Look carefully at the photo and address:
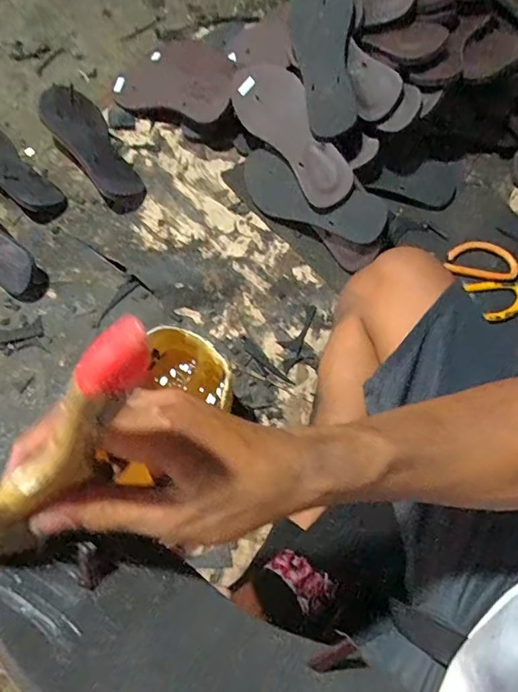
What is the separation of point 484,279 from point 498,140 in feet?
0.814

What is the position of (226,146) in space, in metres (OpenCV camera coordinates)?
(-0.051, -0.312, 0.732)

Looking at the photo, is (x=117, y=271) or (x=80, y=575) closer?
(x=80, y=575)

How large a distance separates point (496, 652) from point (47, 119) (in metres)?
0.839

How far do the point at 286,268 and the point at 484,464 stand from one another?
433mm

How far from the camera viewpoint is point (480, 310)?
0.619 metres

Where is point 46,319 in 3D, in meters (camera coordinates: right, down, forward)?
(-0.289, -0.036, 0.635)

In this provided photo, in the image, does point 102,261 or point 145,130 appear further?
point 145,130

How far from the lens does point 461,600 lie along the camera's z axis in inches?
15.19

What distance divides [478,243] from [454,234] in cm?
4.0

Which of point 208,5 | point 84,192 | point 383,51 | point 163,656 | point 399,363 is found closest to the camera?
point 163,656

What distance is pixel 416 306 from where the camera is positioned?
1.571ft

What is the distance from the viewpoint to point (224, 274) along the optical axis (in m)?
0.659

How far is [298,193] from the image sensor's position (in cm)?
65.4

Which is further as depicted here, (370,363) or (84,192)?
(84,192)

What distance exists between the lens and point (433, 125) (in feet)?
2.146

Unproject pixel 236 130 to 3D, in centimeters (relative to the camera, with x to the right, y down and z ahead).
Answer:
(-3.4, -33.0, 71.6)

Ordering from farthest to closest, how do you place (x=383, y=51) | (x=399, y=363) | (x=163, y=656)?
(x=383, y=51) → (x=399, y=363) → (x=163, y=656)

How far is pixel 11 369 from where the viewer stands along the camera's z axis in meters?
0.608

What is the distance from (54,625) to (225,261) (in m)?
0.516

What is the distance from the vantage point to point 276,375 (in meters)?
0.619

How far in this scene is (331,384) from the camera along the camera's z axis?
491 mm

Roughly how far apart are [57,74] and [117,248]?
399 millimetres
